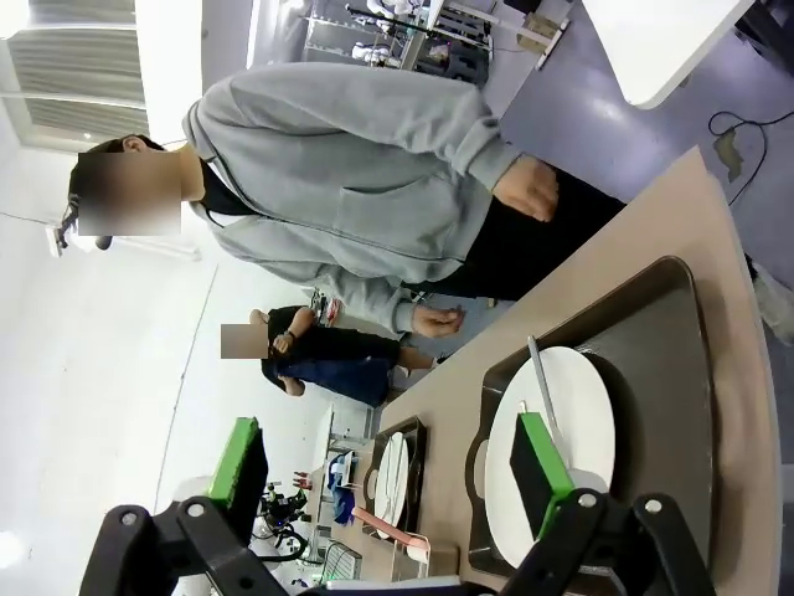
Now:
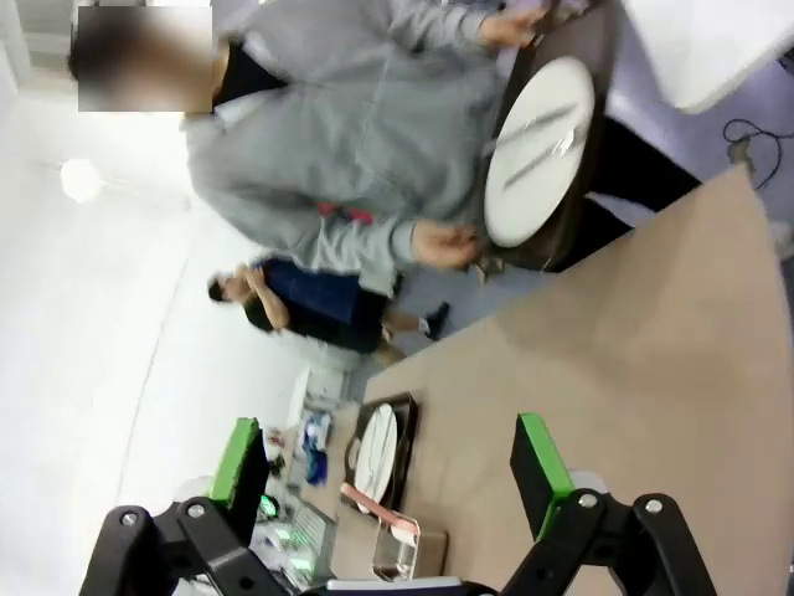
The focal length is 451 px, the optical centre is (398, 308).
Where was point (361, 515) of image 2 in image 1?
[381, 542]
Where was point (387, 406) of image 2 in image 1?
[399, 434]
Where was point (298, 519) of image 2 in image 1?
[329, 558]
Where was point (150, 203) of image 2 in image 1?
[161, 257]
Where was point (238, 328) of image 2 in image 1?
[255, 377]
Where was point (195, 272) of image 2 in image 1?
[210, 321]
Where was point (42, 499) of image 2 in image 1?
[72, 552]
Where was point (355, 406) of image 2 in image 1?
[373, 439]
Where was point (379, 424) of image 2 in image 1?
[392, 451]
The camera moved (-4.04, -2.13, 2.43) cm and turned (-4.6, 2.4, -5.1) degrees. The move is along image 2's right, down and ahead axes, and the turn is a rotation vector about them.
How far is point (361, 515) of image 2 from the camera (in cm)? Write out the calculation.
In image 1: (381, 542)
Lens distortion: too large to triangulate
Estimated depth ≈ 102.0 cm
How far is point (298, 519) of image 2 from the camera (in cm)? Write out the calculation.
In image 1: (329, 558)
Lens distortion: too large to triangulate
Estimated depth ≈ 260.0 cm
